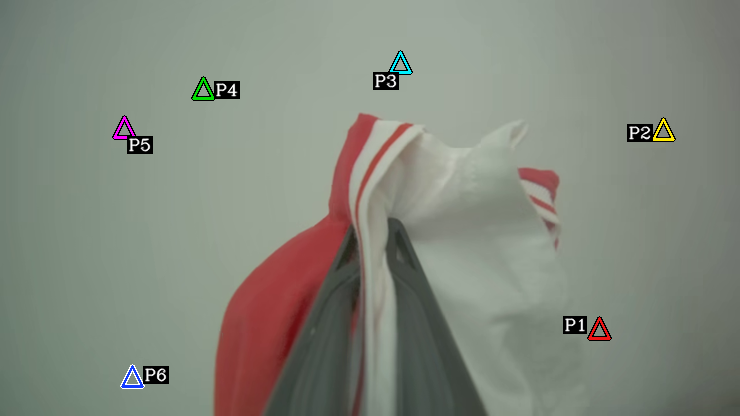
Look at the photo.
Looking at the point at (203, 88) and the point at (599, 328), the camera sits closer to the point at (203, 88).
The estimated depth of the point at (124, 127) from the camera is 373 mm.
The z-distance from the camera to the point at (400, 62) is 433 mm.
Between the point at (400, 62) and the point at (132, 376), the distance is 589 mm.
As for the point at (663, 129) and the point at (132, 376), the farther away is the point at (663, 129).
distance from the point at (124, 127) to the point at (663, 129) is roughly 897 mm
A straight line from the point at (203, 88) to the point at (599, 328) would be 752 mm long.
